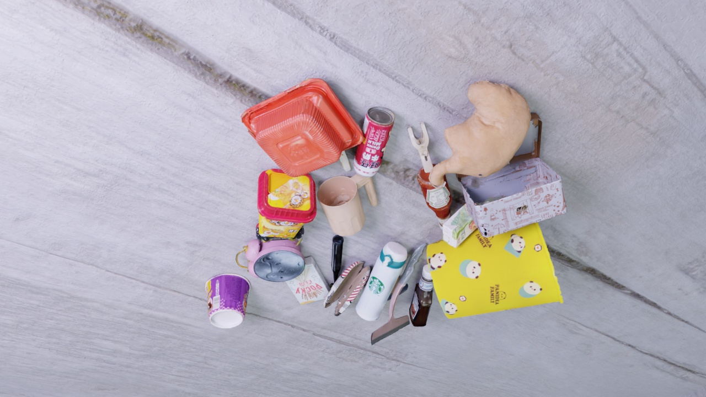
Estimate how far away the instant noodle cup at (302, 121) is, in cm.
90.3
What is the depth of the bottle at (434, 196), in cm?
110.2
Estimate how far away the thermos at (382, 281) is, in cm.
123.8
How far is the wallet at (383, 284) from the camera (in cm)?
132.1
